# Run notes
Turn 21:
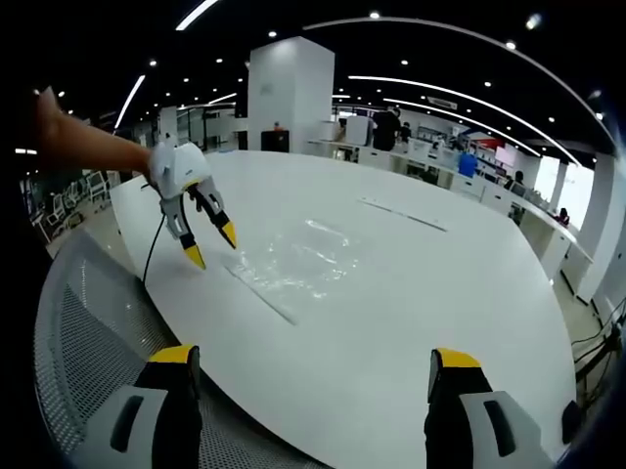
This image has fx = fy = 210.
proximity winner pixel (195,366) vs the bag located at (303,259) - Pixel (195,366).
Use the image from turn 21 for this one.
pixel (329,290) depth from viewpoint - 300 mm.
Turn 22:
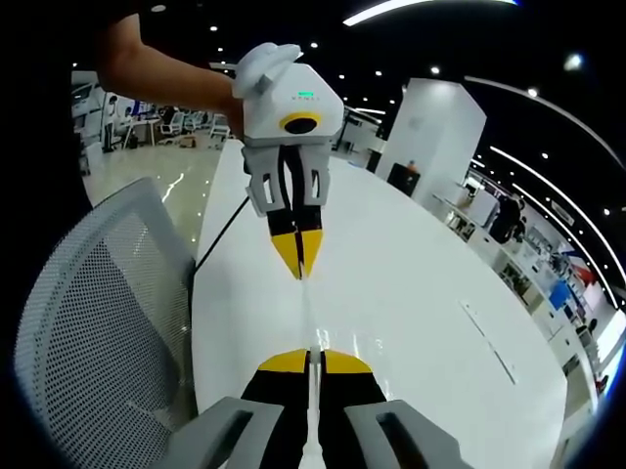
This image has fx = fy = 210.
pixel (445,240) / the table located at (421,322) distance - 647 mm.
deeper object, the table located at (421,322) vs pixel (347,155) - Pixel (347,155).
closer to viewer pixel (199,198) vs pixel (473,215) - Pixel (473,215).
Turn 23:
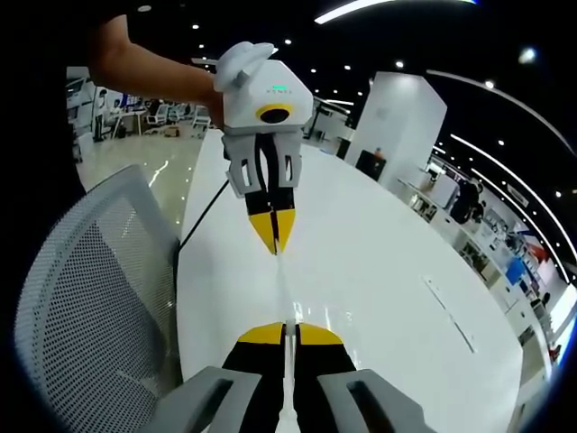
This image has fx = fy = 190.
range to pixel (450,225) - 1633 mm.
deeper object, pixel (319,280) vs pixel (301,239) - Pixel (301,239).
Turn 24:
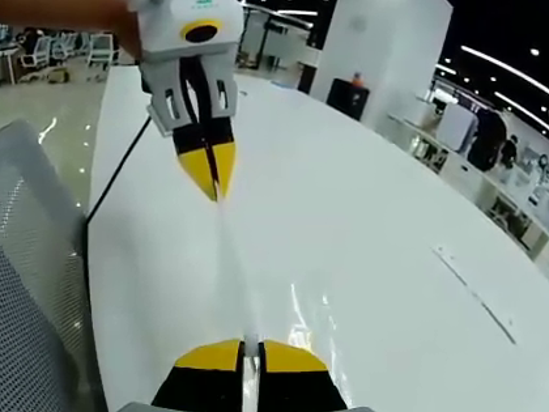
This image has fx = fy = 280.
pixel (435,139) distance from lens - 2190 mm.
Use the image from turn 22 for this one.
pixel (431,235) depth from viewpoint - 796 mm.
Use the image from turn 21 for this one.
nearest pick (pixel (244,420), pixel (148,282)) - Pixel (244,420).
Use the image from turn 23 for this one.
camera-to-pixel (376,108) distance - 2397 mm.
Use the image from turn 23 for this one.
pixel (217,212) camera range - 415 mm.
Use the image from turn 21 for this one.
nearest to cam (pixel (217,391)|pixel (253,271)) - Pixel (217,391).
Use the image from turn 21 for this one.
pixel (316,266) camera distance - 345 mm.
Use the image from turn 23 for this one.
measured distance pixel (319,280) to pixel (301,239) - 116 mm.
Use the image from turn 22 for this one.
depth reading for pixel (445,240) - 815 mm.
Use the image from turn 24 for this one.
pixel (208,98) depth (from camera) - 208 mm.
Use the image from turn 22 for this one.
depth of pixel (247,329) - 244 mm.
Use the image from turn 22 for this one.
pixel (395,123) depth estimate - 2651 mm.
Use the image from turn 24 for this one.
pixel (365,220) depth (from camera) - 510 mm.
